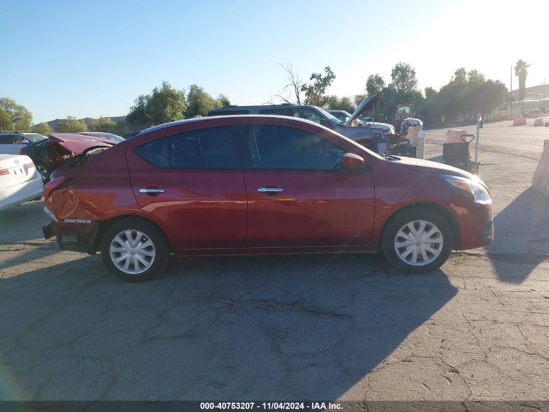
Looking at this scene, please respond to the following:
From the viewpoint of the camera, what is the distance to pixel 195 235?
183 inches

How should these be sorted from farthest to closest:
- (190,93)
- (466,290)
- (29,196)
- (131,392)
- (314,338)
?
(190,93)
(29,196)
(466,290)
(314,338)
(131,392)

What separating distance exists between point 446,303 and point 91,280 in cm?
381

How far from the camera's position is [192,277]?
4.89 metres

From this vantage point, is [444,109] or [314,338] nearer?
[314,338]

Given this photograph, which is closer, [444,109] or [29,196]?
[29,196]

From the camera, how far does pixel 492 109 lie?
208 feet

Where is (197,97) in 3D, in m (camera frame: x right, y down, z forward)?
(-10.46, -14.68, 58.03)

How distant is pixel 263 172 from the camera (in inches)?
180

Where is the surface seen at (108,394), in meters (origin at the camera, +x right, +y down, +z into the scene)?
(-1.11, 1.26, 2.87)

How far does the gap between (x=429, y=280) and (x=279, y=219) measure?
1713mm

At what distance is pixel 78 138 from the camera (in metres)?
5.75

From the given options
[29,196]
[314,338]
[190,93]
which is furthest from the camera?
[190,93]

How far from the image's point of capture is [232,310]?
4.02m

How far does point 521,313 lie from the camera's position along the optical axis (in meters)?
3.75

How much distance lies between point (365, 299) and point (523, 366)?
146 centimetres

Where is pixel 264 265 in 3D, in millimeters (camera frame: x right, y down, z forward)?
(-117, 717, 5141)

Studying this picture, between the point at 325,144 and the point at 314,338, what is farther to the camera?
the point at 325,144

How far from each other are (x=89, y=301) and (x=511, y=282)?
14.2 feet

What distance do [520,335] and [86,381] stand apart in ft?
10.8

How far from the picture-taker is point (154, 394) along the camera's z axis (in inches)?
112

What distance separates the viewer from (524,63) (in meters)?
74.6

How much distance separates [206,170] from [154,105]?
143 ft
